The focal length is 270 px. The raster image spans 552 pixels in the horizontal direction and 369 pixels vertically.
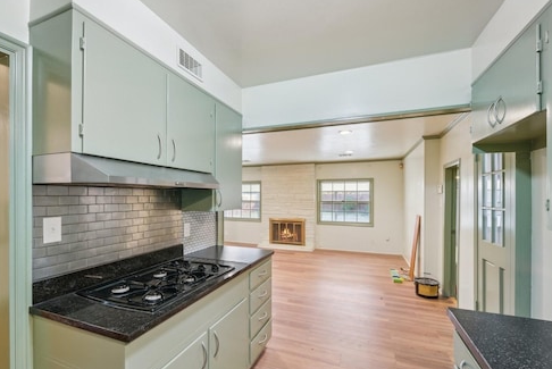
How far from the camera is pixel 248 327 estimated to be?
1.97 m

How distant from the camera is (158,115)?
1.59 meters

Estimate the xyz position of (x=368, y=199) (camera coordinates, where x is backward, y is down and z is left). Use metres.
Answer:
(-6.91, 0.41, -2.33)

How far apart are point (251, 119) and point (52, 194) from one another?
1.81 m

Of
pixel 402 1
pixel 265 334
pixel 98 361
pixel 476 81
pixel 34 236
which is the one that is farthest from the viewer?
pixel 265 334

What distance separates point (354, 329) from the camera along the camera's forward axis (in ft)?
9.58

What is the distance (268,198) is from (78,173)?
21.0 feet

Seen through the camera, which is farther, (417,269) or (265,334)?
(417,269)

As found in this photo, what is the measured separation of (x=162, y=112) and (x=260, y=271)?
145 centimetres

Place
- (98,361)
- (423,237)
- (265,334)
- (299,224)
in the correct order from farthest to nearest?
(299,224), (423,237), (265,334), (98,361)

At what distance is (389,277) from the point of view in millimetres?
4831

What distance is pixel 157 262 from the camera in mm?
2007

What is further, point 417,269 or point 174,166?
point 417,269

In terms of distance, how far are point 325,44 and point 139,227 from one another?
1.93 metres

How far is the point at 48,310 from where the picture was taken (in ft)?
3.70

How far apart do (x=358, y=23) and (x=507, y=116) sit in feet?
3.32

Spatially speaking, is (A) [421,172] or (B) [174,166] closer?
(B) [174,166]

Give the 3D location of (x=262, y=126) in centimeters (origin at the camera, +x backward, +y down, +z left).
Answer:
(-267, -56, 14)

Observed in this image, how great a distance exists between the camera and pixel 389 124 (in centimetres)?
346

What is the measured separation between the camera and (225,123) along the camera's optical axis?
2373 mm

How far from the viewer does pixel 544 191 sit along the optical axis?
176cm

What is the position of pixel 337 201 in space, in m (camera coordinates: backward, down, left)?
(-7.16, 0.49, -1.62)

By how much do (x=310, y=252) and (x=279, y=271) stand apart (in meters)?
1.88
